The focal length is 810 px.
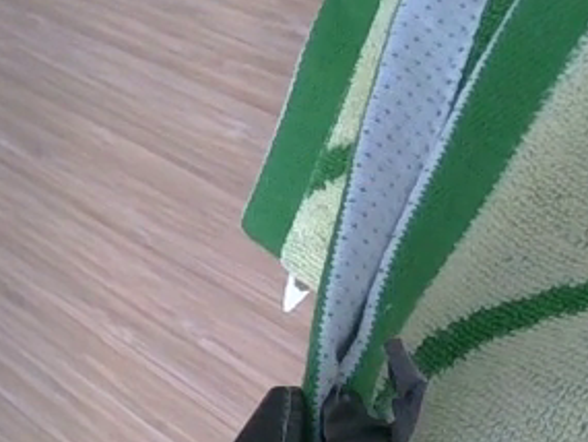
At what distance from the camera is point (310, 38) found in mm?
227

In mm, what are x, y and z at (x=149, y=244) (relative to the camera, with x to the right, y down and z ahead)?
(-51, 9, 287)

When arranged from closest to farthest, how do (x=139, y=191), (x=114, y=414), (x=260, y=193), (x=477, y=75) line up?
1. (x=477, y=75)
2. (x=260, y=193)
3. (x=139, y=191)
4. (x=114, y=414)

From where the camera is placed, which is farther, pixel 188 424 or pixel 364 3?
pixel 188 424

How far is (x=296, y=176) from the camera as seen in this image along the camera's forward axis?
0.235m

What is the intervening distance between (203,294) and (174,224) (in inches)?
1.01

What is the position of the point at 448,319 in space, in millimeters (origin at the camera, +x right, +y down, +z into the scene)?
(32, 21, 168)

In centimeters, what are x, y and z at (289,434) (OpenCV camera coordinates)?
(-0.1, 3.2, 11.9)

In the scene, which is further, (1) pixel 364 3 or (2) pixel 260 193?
(2) pixel 260 193

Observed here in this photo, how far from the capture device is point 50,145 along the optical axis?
31.2 cm

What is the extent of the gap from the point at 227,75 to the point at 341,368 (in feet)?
0.440

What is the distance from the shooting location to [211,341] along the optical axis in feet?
0.911

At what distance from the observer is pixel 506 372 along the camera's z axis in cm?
17.2

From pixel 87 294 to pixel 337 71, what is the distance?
14.7cm

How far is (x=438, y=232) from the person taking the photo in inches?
6.36

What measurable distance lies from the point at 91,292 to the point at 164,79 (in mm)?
92

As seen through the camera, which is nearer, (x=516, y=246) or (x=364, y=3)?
(x=516, y=246)

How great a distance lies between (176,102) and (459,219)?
132 millimetres

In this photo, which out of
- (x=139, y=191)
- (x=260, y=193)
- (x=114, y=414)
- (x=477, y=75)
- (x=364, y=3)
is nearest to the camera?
(x=477, y=75)

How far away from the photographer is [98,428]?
32.6cm

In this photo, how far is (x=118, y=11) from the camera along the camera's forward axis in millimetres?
278

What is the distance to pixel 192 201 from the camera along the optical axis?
10.67 inches

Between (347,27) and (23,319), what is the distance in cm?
20.2
